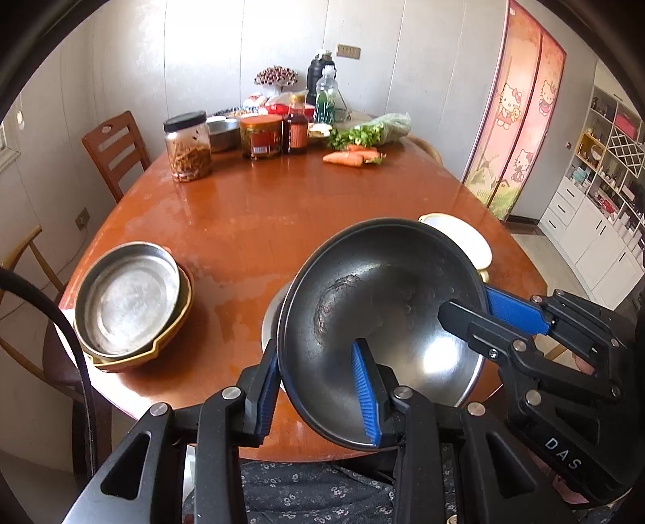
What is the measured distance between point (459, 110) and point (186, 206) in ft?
5.473

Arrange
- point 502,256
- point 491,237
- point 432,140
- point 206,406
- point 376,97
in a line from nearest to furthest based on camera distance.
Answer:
point 206,406, point 502,256, point 491,237, point 376,97, point 432,140

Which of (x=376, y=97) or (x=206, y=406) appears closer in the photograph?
(x=206, y=406)

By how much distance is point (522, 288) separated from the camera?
1.039 feet

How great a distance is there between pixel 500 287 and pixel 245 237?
0.393 meters

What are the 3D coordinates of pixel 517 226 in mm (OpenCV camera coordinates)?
(2155, -603, 2025)

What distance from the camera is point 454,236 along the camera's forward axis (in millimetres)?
337

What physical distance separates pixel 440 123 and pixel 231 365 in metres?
1.701

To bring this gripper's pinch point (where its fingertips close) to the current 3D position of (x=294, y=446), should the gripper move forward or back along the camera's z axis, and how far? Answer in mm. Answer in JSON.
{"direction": "forward", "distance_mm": 40}

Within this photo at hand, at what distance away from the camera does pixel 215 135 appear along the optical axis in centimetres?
49.2

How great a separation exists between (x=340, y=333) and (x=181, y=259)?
265 millimetres

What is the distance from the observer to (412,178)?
52.2 centimetres

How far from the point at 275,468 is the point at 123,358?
0.226m

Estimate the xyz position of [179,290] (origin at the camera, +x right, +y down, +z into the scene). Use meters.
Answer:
(-0.137, 0.008, 0.214)

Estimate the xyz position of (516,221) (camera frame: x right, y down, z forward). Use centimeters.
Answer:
(215.6, -65.5, 203.1)

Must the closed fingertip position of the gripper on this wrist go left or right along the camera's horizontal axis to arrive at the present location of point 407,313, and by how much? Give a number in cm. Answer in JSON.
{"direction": "right", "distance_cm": 5.1}

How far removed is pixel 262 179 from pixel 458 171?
168.9 centimetres

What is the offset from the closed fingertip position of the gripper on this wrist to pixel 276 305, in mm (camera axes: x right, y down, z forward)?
(-38, -14, 83)

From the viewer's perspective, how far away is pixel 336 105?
0.837m

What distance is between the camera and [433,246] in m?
0.125

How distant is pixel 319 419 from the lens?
4.05 inches

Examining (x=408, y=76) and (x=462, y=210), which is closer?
(x=462, y=210)

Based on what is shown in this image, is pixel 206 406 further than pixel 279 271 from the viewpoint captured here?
No

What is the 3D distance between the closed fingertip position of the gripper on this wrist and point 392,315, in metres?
0.045

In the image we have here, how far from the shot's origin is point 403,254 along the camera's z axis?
0.131 meters

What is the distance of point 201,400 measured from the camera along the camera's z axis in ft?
0.610

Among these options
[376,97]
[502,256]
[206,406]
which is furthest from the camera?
[376,97]
